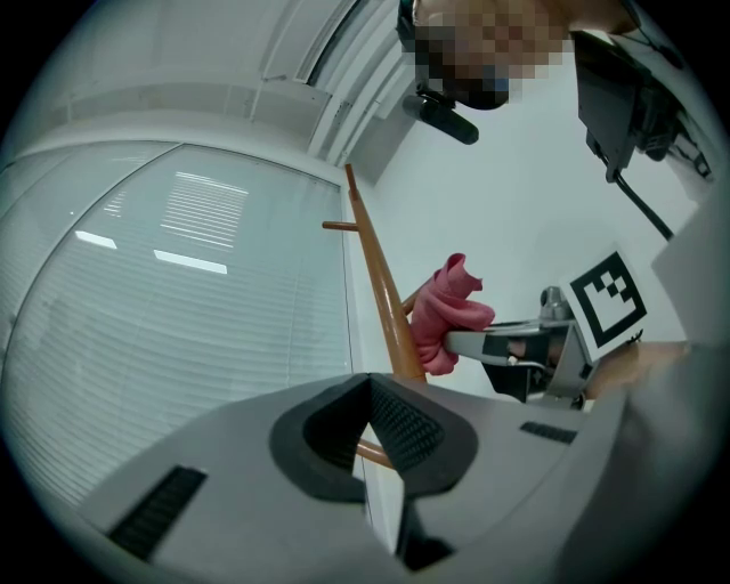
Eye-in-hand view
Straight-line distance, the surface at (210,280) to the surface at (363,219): 40.8 cm.
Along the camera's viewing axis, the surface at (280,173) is 73.4 cm out.
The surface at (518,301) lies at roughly 37.0 cm from the camera.
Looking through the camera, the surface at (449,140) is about 67.8 cm away.
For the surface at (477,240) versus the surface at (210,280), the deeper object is the surface at (477,240).
